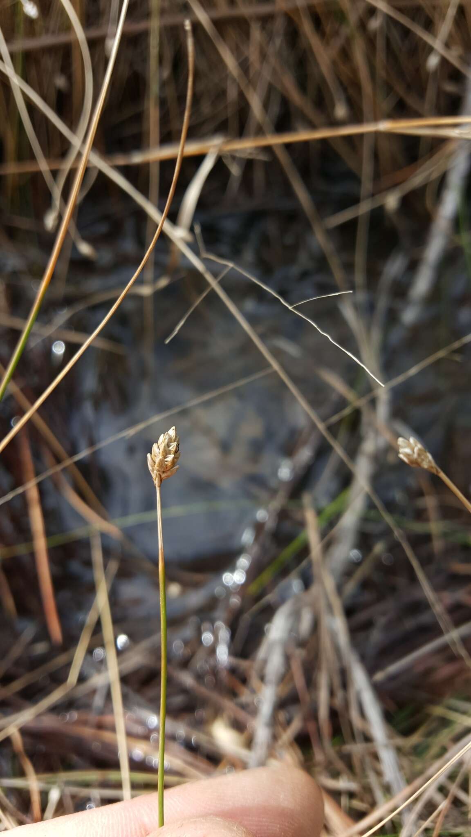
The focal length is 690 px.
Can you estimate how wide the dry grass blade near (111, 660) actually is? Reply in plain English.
The real width of the dry grass blade near (111, 660) is roughly 2 mm.
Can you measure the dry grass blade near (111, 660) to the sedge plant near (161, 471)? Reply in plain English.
The estimated distance from the sedge plant near (161, 471) to the dry grass blade near (111, 660) is 120 mm.
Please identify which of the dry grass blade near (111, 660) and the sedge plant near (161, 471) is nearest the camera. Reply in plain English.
The nearer to the camera, of the dry grass blade near (111, 660) and the sedge plant near (161, 471), is the sedge plant.
